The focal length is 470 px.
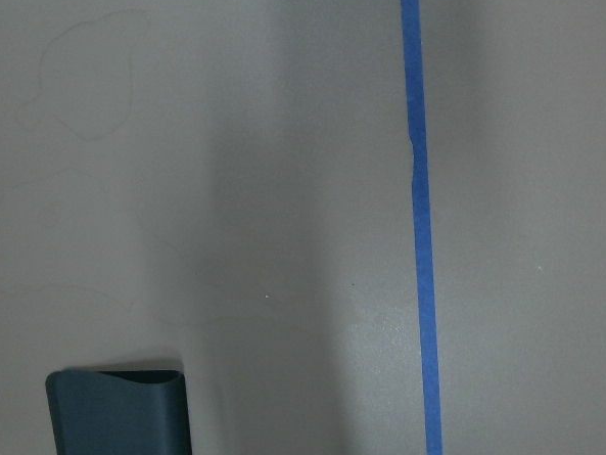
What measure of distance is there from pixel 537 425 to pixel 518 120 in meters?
0.185

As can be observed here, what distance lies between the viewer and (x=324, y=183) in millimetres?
281

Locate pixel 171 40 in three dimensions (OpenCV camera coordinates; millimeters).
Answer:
(-78, -111, 281)

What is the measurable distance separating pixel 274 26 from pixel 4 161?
193 millimetres

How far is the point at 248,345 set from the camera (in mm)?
302

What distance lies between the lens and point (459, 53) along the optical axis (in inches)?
10.33

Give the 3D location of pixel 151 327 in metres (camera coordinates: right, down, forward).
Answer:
(-0.099, 0.066, 0.310)

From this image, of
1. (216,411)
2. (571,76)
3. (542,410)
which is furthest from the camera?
(216,411)

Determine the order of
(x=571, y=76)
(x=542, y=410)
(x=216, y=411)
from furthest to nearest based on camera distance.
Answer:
(x=216, y=411) → (x=542, y=410) → (x=571, y=76)

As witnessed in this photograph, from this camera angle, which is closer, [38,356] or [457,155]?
[457,155]

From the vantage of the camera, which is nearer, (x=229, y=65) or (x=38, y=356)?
(x=229, y=65)

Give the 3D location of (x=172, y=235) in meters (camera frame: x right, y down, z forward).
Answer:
(-0.082, 0.005, 0.298)

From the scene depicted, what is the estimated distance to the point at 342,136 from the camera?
0.907ft

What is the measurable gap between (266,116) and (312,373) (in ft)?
0.534

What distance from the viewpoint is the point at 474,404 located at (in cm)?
28.9

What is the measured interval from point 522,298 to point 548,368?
47 millimetres

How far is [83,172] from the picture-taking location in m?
0.299

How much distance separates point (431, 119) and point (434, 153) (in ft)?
0.065

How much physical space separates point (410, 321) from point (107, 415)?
0.683 feet

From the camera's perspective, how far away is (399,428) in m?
0.297

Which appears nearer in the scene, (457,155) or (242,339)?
(457,155)

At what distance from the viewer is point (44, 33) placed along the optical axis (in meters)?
0.289

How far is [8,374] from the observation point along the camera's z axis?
0.328 m
